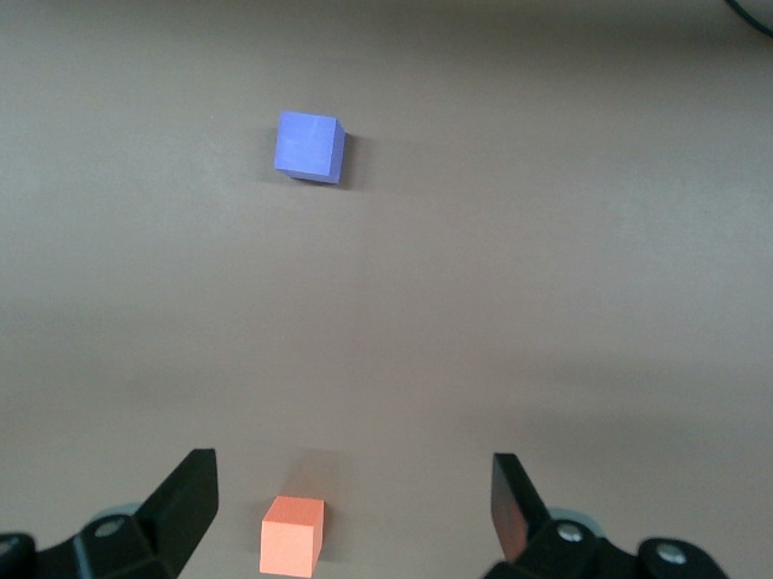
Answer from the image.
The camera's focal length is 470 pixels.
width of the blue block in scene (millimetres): 68
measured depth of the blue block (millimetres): 482
